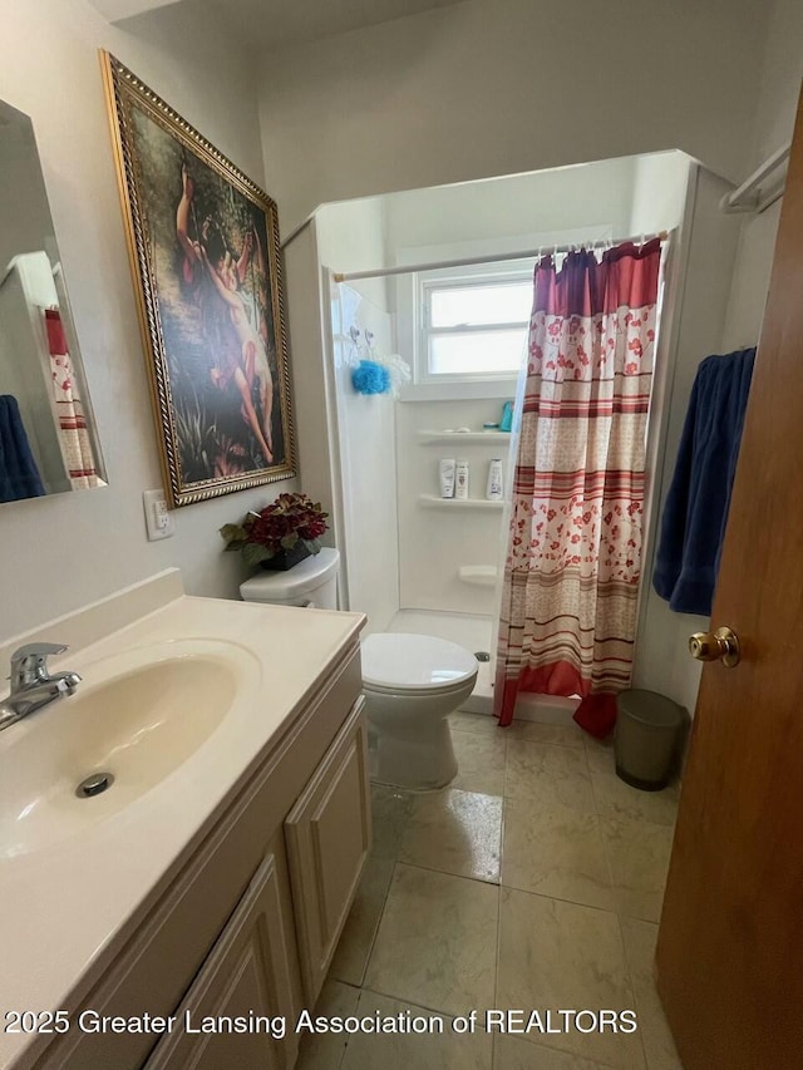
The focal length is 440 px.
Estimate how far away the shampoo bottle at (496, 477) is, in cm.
243.9
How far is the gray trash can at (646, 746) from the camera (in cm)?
158.2
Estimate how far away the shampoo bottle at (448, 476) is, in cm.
250.4
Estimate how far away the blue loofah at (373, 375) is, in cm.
191.5
